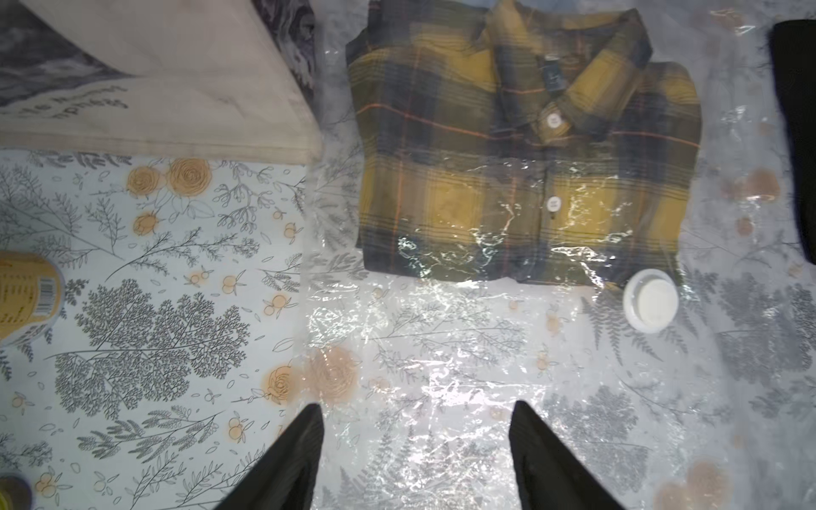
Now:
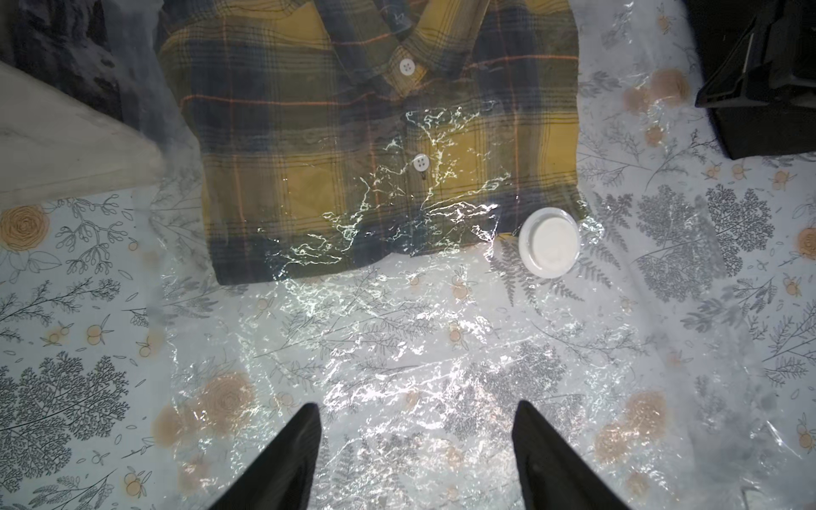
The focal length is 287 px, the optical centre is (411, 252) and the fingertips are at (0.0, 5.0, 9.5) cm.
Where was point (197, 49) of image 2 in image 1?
[392, 68]
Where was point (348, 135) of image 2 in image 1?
[498, 166]
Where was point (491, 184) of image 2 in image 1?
[614, 237]
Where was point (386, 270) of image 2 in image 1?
[491, 289]
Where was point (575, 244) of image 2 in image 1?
[675, 307]
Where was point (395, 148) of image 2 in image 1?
[538, 187]
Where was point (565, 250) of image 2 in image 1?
[666, 311]
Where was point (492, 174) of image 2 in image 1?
[616, 229]
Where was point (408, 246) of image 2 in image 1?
[531, 274]
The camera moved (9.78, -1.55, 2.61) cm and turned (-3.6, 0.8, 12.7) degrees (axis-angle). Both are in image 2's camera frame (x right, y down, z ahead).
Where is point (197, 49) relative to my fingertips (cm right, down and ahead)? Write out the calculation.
Match in image 1: (392, 68)
Lens distortion: small
Without the rotation = (392, 68) rotated by (3.6, -0.8, -12.7) degrees = (343, 51)
Disparity in x = 343 - 197 = 146 px
Pixels from centre = 343 - 411 = -68 px
Depth = (focal length * move right - pixels from centre * move ahead) / disparity = (287 * 9.78 - (-68) * 2.61) / 146 = (2806.86 - (-177.48)) / 146 = 2984.34 / 146 = 20.4 cm
Right of the camera: about -15.3 cm
Down from the camera: about -13.6 cm
From the fingertips = (right, down, depth) - fingertips = (-15.3, -13.6, 20.4) - (0.0, 5.0, 9.5) = (-15.3, -18.6, 10.9) cm
Between the fingers? no
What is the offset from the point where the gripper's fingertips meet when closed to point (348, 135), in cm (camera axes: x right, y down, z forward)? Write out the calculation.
Match in image 1: (498, 166)
Lens distortion: small
Without the rotation = (498, 166) rotated by (3.6, -0.8, -12.7) degrees = (472, 129)
Disparity in x = 472 - 348 = 124 px
Pixels from centre = 472 - 411 = 61 px
Depth = (focal length * move right - pixels from centre * move ahead) / disparity = (287 * 9.78 - 61 * 2.61) / 124 = (2806.86 - 159.21) / 124 = 2647.65 / 124 = 21.4 cm
Right of the camera: about -4.7 cm
Down from the camera: about -8.2 cm
From the fingertips = (right, down, depth) - fingertips = (-4.7, -8.2, 21.4) - (0.0, 5.0, 9.5) = (-4.7, -13.2, 11.9) cm
Between the fingers? no
